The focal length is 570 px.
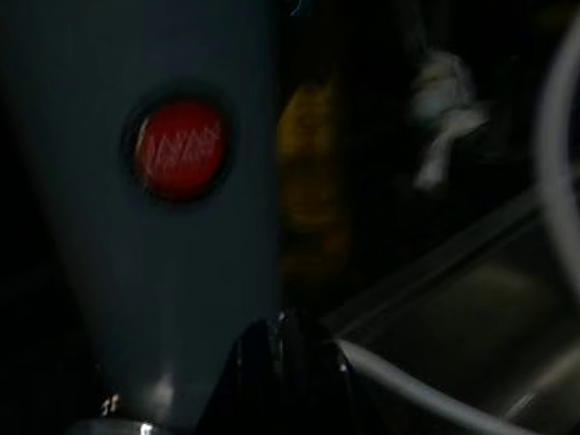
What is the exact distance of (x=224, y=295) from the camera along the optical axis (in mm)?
255

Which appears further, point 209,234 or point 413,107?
point 413,107

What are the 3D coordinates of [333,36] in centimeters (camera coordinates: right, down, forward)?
(2.5, -10.6, 34.3)

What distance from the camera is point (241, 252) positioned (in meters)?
0.25

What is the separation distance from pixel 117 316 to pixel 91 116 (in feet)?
0.31

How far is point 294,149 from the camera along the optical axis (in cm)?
35.9

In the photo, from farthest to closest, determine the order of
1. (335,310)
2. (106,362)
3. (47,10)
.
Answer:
1. (335,310)
2. (106,362)
3. (47,10)

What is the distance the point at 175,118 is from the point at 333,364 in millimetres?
141

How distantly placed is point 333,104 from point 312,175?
0.05m

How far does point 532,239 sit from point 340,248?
0.18m

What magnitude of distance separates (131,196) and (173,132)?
2.9cm

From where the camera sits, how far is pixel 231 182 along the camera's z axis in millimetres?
232

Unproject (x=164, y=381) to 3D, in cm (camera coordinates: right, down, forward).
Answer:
(-6.0, 7.9, 26.4)

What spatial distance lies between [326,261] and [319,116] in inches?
4.25

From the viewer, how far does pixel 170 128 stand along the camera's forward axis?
0.673 feet

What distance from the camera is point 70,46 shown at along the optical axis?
18.3cm

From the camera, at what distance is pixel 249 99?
22.7 cm

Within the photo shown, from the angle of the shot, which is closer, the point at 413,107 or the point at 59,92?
the point at 59,92

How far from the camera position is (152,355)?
255 millimetres

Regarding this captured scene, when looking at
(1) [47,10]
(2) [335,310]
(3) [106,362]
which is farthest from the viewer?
(2) [335,310]

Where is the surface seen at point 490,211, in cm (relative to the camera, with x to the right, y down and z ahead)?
(16.5, -0.4, 48.5)

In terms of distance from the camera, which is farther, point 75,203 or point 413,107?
point 413,107

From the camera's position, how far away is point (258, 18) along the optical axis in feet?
0.73
